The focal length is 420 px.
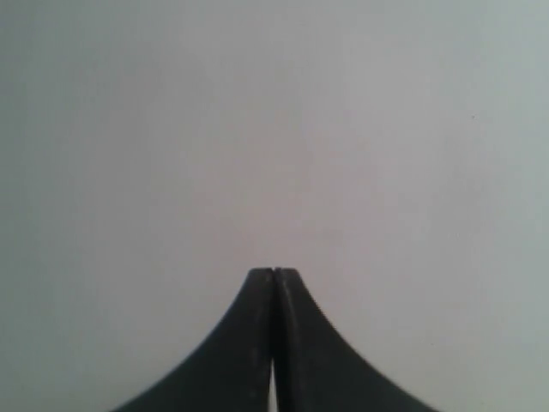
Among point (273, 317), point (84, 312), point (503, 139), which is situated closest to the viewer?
point (273, 317)

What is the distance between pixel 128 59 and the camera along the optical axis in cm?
50.9

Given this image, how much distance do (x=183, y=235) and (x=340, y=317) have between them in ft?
0.82

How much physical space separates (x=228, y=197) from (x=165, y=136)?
11.2cm

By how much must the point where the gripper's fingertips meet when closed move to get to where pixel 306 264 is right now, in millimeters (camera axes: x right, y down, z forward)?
(45, 76, 465)

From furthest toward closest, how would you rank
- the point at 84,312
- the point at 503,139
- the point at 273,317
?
1. the point at 503,139
2. the point at 84,312
3. the point at 273,317

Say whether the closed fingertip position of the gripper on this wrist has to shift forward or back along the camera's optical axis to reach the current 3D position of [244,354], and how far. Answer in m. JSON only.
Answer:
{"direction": "back", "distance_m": 0.045}

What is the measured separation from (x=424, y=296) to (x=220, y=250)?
0.30 m

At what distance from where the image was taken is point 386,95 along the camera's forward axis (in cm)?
56.8

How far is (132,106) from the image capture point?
20.31 inches

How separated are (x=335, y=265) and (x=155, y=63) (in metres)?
0.35

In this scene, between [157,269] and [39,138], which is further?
[157,269]

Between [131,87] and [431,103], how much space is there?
1.293 ft

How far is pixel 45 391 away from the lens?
1.857 ft

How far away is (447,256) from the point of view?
2.008ft

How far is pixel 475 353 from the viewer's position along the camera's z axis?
63.8cm

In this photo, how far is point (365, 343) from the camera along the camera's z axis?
0.61 metres

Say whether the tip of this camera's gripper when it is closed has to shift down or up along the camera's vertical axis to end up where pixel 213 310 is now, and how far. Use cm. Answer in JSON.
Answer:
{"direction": "down", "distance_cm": 13.6}

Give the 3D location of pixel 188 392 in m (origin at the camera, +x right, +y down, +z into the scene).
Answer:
(-0.012, 0.030, 0.062)

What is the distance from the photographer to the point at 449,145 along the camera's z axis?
23.29 inches

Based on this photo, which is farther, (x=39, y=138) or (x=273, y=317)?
(x=39, y=138)

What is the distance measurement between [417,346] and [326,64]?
423 mm

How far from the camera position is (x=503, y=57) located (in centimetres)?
59.1

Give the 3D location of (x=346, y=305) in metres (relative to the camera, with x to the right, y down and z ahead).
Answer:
(0.105, 0.167, 0.599)

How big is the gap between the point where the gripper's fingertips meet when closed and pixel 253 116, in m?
0.44

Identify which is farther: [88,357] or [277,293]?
[88,357]

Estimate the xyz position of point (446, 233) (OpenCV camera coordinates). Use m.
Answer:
(0.248, 0.066, 0.607)
